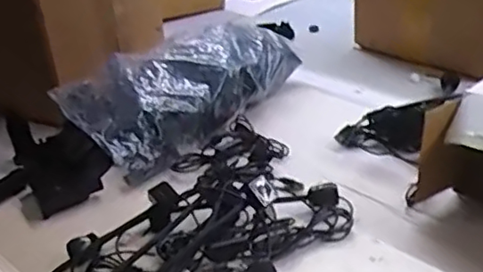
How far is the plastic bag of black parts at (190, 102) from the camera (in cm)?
91.0
